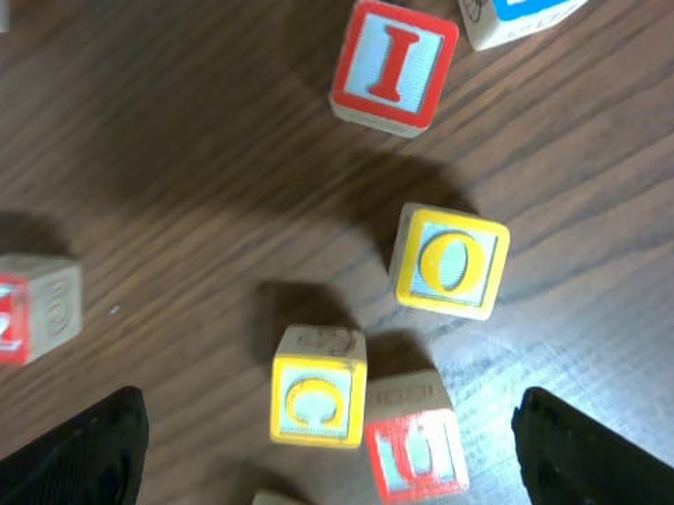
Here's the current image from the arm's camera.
After a top-bottom mirror of this image, would the paler cube at (10, 295) sit in the left or right half? Answer: left
A box must be placed so both the paler cube at (10, 295) and the yellow cube at (451, 250) are to its right in the image. Which one should it sit just beside, the yellow cube at (451, 250) or the paler cube at (10, 295)? Answer: the paler cube
If a hand at the photo's centre reaches for the yellow cube at (451, 250), does it go left or right? Answer: right
